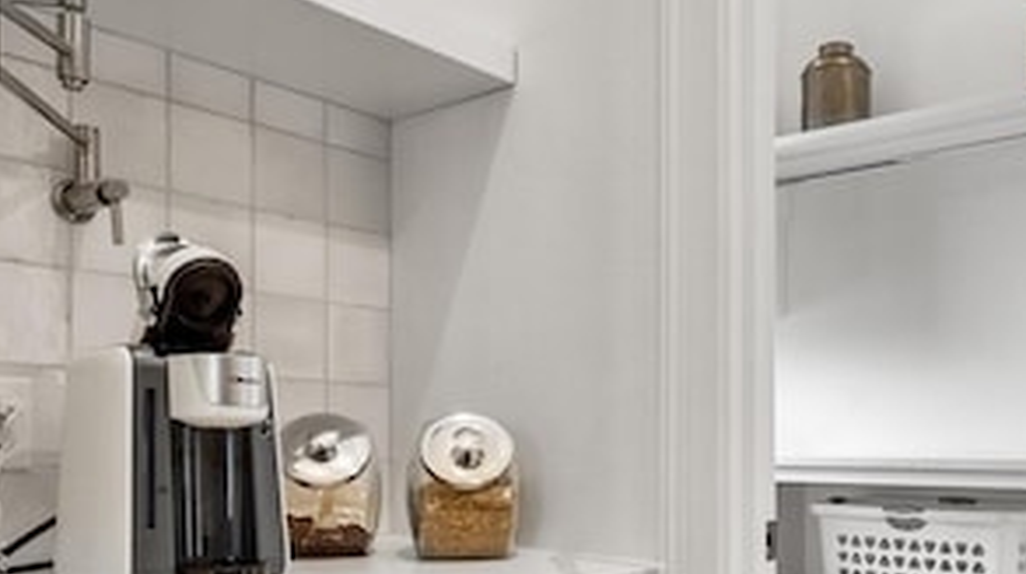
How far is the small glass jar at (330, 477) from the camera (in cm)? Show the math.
Endpoints: (330, 412), (330, 558)
Actual size ≈ 18.2 cm
Size in the image = 558 - 412 = 146 px
Focal length ≈ 1080 px
Distance from the camera = focal length × actual size / size in the image = 1080 × 18.2 / 146 = 134.6 cm
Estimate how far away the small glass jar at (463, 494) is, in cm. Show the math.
Endpoints: (461, 410), (461, 560)
Actual size ≈ 18.2 cm
Size in the image = 560 - 410 = 150 px
Distance from the camera = focal length × actual size / size in the image = 1080 × 18.2 / 150 = 131.0 cm
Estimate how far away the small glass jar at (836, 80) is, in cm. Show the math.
Endpoints: (836, 40), (836, 126)
Actual size ≈ 22.7 cm
Size in the image = 126 - 40 = 86 px
Distance from the camera = focal length × actual size / size in the image = 1080 × 22.7 / 86 = 285.1 cm
